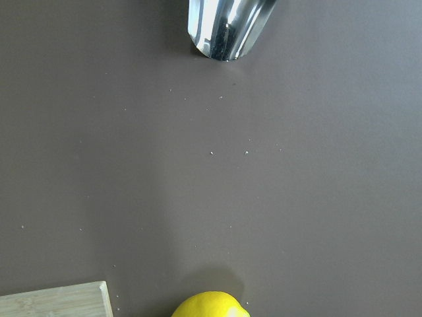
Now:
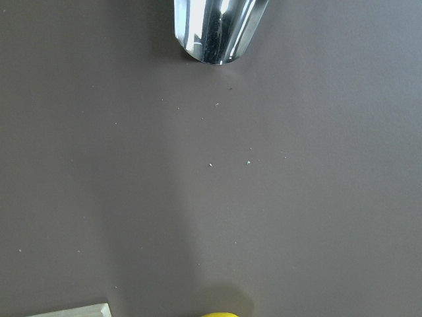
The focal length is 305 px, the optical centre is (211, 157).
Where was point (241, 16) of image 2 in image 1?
[248, 21]
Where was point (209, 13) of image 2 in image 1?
[219, 17]
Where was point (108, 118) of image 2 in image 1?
[119, 104]
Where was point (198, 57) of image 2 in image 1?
[207, 53]
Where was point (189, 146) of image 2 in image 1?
[193, 135]
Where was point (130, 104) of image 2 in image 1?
[140, 92]
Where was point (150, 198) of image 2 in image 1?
[154, 181]
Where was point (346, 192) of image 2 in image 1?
[333, 184]
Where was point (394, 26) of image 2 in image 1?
[381, 38]
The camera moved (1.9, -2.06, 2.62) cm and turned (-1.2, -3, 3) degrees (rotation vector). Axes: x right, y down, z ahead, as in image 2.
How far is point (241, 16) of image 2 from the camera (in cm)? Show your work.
Match in image 1: (248, 21)
Lens distortion: small
Corrected for the turn = (248, 21) rotated by (1.2, 3, -3) degrees = (257, 10)
Parallax in x = 257 - 241 = 16 px
Pixels from centre = 257 - 211 = 46 px
Depth = (focal length * move right - pixels from centre * move ahead) / parallax = (305 * 1.9 - 46 * 2.62) / 16 = (579.5 - 120.52) / 16 = 458.98 / 16 = 28.7 cm
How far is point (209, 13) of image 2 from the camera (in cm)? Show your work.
Match in image 1: (219, 17)
Lens distortion: small
Corrected for the turn = (219, 17) rotated by (1.2, 3, -3) degrees = (228, 8)
Parallax in x = 228 - 209 = 19 px
Pixels from centre = 228 - 211 = 17 px
Depth = (focal length * move right - pixels from centre * move ahead) / parallax = (305 * 1.9 - 17 * 2.62) / 19 = (579.5 - 44.54) / 19 = 534.96 / 19 = 28.2 cm
